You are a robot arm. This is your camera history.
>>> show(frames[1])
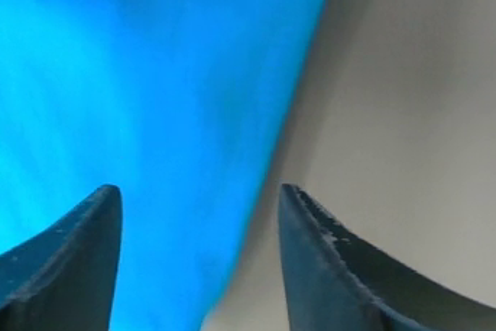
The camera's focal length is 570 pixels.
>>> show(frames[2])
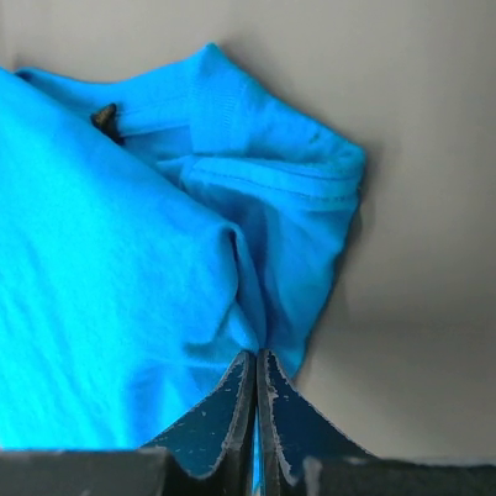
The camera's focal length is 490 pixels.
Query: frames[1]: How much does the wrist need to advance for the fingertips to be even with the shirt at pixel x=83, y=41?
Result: 0.062 meters.
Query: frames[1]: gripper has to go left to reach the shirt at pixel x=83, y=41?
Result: Yes.
